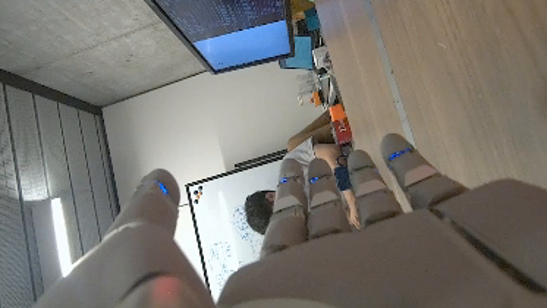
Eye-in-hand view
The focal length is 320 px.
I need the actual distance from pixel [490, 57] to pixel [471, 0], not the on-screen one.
I get 29 mm.
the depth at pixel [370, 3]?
About 323 mm from the camera.
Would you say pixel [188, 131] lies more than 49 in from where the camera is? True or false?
True
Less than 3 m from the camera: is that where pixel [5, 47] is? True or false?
True
